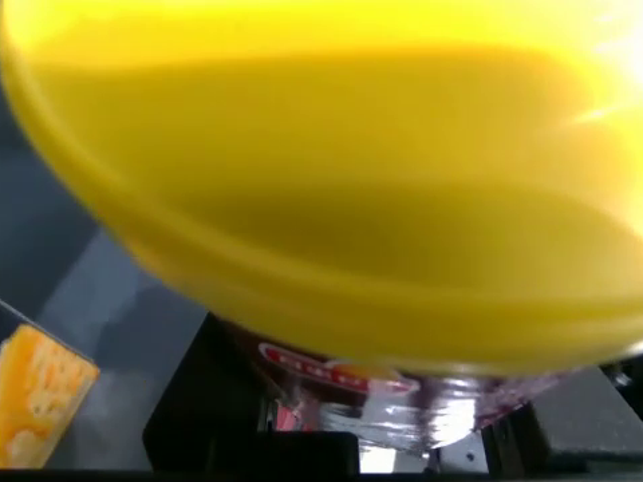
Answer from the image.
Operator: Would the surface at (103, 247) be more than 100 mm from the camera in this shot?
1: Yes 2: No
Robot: 1
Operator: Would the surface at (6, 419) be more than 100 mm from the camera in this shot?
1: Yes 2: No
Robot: 1
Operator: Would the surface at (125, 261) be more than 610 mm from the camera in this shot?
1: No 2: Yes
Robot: 1
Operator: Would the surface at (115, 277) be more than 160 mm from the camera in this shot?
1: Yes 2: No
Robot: 1
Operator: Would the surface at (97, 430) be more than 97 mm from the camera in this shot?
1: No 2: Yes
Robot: 2
